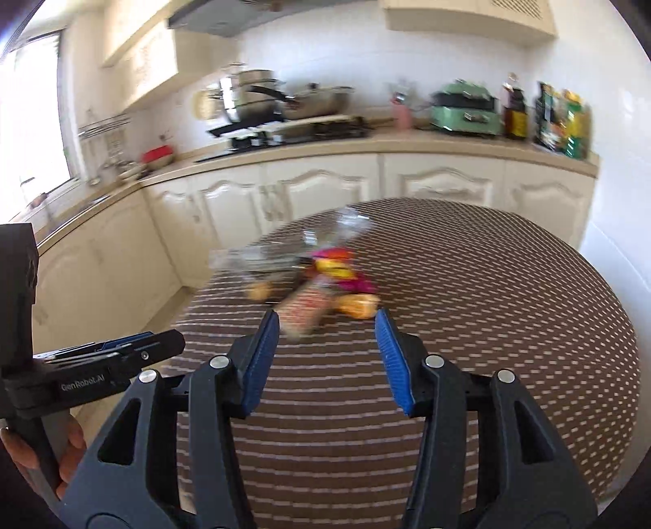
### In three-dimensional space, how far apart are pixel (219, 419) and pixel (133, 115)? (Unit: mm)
About 2140mm.

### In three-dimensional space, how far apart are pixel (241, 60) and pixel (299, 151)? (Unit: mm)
About 946mm.

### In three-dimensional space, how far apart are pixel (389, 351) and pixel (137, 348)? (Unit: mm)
About 147mm.

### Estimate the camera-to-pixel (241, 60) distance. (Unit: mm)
About 1076mm.

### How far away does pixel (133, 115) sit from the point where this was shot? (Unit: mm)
About 1251mm.

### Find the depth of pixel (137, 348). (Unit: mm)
About 116mm.

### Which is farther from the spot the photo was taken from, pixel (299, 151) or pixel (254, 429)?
Pixel (299, 151).

